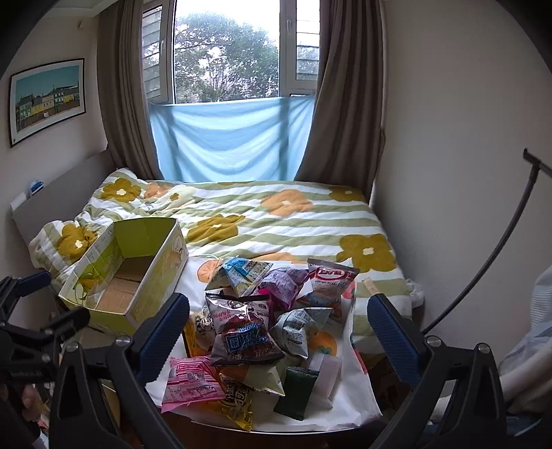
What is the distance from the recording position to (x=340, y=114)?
1.14 metres

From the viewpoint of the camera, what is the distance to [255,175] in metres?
1.61

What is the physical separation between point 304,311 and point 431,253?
684mm

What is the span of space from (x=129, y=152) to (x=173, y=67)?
74.0 cm

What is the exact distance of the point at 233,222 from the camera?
1.02 m

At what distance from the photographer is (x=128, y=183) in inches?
47.06

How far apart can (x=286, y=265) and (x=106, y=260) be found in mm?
509

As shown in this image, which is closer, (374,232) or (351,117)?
(374,232)

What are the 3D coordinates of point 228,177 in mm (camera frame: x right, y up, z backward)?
(-373, 464, -1616)

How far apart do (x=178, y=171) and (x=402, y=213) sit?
165.4 centimetres

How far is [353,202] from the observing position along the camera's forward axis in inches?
45.01

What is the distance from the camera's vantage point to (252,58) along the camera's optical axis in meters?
1.04

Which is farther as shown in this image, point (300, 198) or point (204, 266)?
point (300, 198)

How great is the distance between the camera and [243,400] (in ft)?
0.78

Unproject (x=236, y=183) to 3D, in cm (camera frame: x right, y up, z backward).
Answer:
(-25.5, 33.4, -133.6)

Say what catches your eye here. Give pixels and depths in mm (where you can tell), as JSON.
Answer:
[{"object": "empty yellow-green cardboard box", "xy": [138, 276]}, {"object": "striped flower-print quilt", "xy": [276, 221], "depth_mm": 1018}, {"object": "curtained window", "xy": [228, 52]}, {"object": "white fruit-print cloth", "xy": [348, 397], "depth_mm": 248}, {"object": "pink packet", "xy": [190, 383], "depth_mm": 227}, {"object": "headboard", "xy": [59, 197]}]

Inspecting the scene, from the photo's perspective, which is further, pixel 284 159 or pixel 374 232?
pixel 284 159

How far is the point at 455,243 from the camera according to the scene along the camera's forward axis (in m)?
0.54
